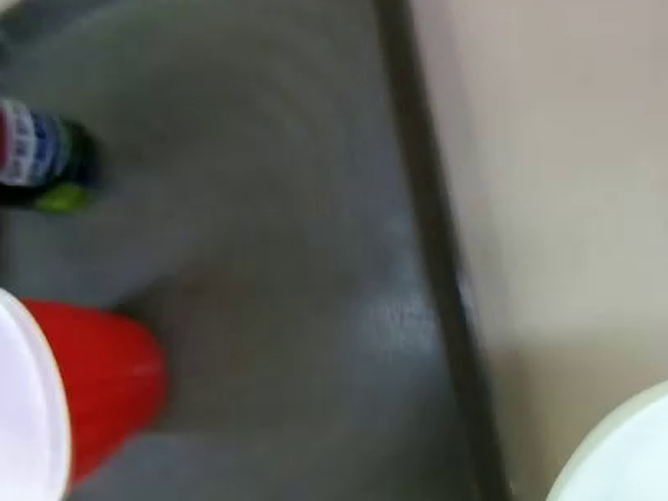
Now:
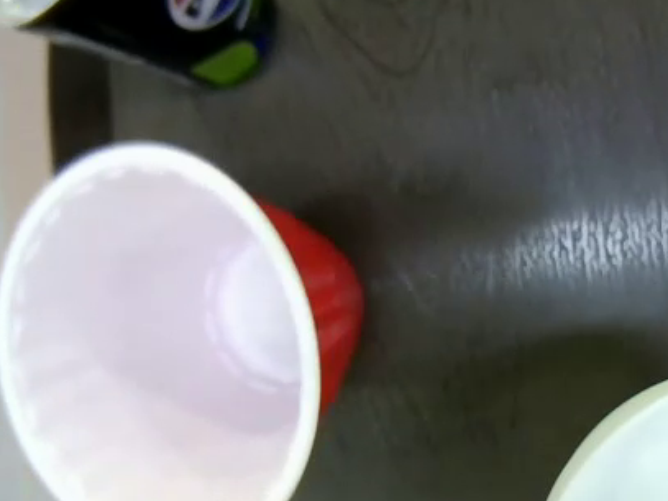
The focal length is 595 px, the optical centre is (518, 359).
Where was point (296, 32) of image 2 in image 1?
[112, 163]
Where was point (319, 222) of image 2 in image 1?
[133, 309]
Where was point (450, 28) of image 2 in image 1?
[211, 151]
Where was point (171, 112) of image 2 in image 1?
[39, 228]
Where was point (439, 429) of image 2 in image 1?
[226, 464]
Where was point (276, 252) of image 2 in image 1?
[35, 354]
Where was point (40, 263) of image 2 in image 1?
out of view
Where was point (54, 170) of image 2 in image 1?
out of view
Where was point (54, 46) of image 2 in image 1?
out of view
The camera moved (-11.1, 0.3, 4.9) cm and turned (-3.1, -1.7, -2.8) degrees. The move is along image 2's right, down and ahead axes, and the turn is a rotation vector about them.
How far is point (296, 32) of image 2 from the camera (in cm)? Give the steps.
In image 1: (112, 163)
Lens distortion: too large to triangulate
Depth ≈ 19.8 cm
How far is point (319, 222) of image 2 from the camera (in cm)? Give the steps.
In image 1: (133, 309)
Lens distortion: too large to triangulate
Depth ≈ 21.4 cm
